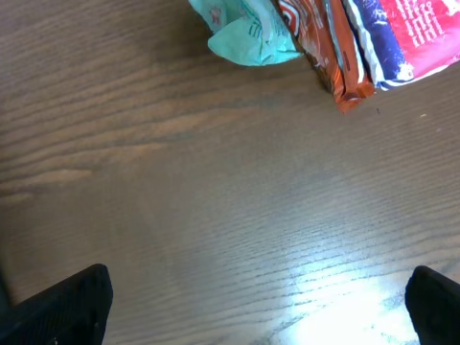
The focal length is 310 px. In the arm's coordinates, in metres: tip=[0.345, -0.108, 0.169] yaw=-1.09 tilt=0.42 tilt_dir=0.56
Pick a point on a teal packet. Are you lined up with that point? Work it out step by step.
Teal packet: at (250, 39)
Spot straight below the gripper: (262, 204)
Gap right in the image: about -0.009 m
Gap up in the image: about 0.124 m
Image right, in the arm's axes = (cos(yaw), sin(yaw)) = (cos(-1.09), sin(-1.09)) = (0.462, -0.887)
Image up, in the arm's axes = (-sin(yaw), cos(yaw)) = (0.887, 0.462)
Move = gap right * image right + gap up * image up = -0.009 * (0.462, -0.887) + 0.124 * (0.887, 0.462) = (0.106, 0.065) m
Target = tip + move = (0.345, -0.108) + (0.106, 0.065) = (0.451, -0.043) m
Distance to move = sqrt(0.106^2 + 0.065^2) = 0.124 m
Lined up (within 0.02 m)? 0.124 >= 0.02, so no
